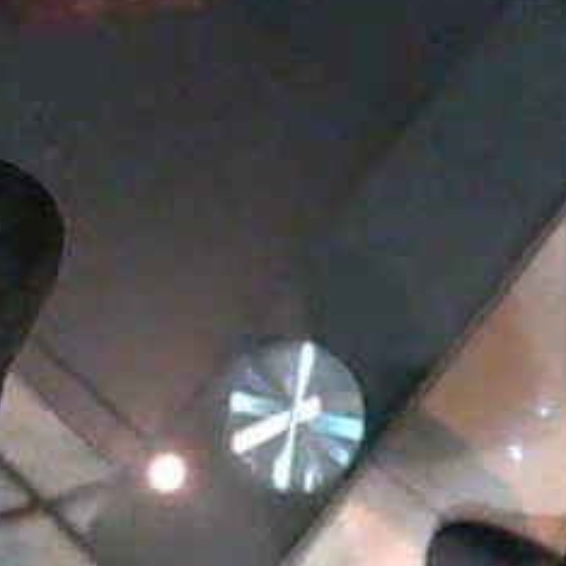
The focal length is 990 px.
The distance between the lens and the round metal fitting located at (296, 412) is 21 cm.
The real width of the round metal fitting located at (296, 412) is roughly 3 cm.
